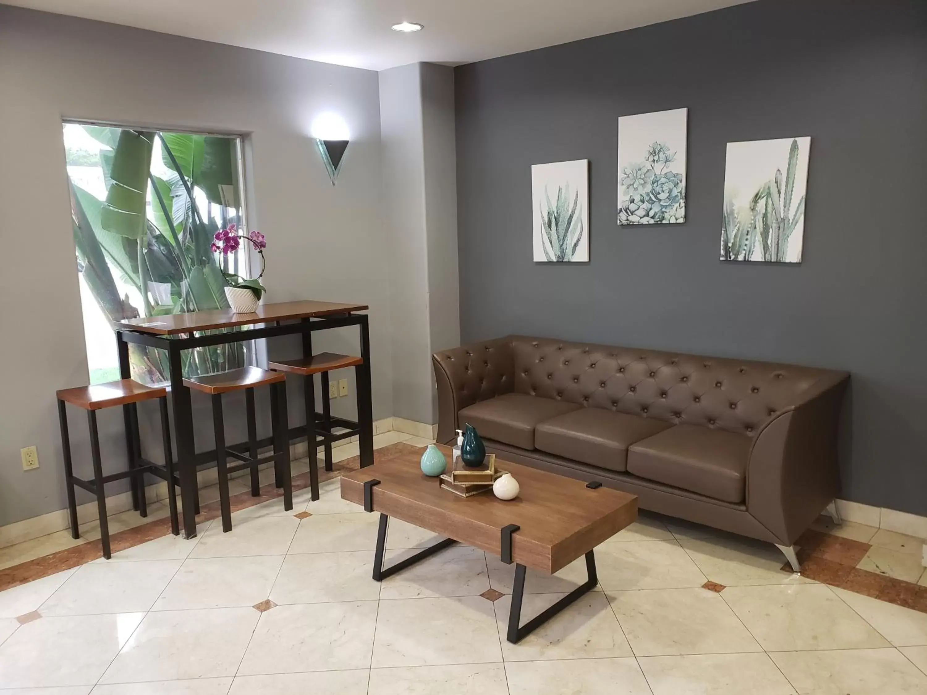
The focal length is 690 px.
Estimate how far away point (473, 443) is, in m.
2.72
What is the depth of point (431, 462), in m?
2.90
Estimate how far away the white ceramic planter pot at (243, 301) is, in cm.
379.9
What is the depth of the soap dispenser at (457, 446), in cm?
279.9
